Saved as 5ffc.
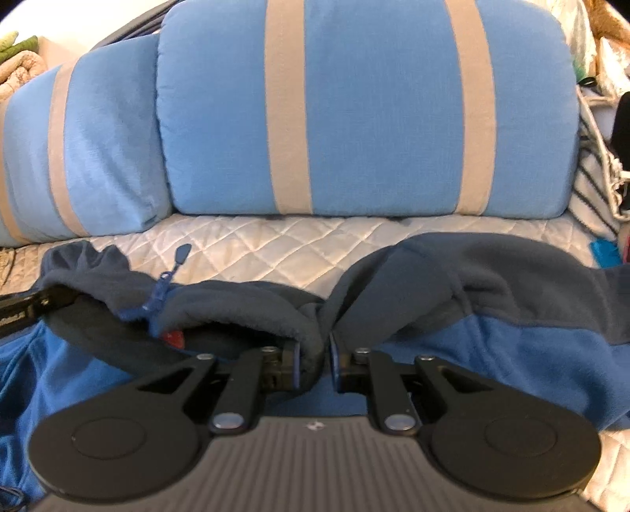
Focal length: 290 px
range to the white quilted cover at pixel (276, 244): 0.329 m
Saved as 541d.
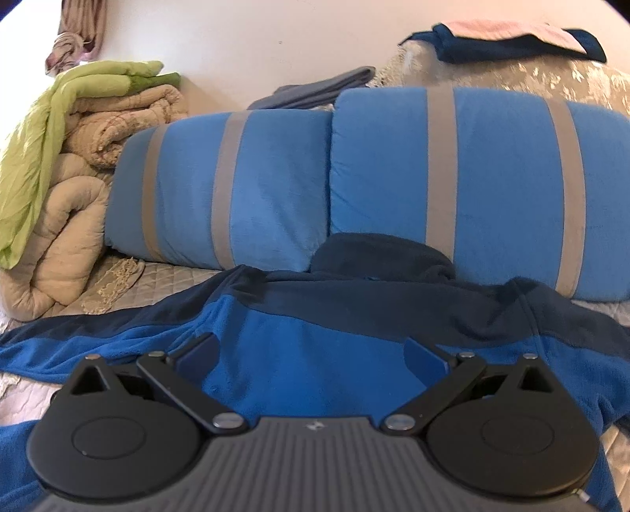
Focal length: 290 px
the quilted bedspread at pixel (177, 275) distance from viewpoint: 0.564 m
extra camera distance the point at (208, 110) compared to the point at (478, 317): 0.546 m
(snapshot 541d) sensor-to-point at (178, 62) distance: 0.807 m
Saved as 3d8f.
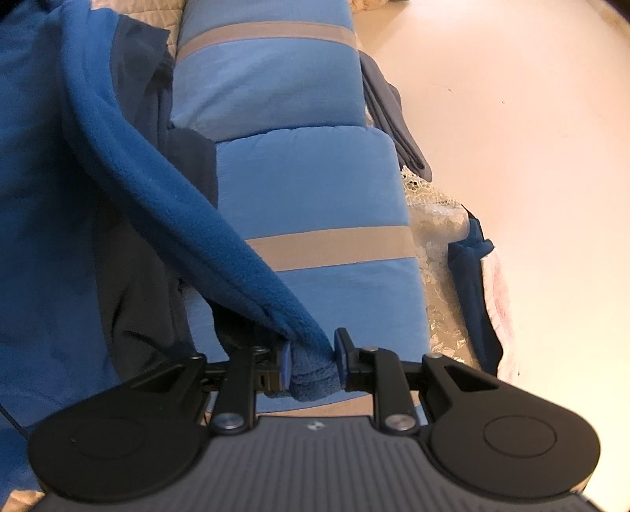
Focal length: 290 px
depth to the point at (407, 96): 0.653 m
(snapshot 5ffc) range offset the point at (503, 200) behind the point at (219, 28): 0.057 m
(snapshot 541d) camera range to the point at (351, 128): 0.426 m
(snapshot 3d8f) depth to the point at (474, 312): 0.408 m
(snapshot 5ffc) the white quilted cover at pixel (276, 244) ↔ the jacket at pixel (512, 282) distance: 0.243 m
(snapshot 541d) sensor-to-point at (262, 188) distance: 0.480 m
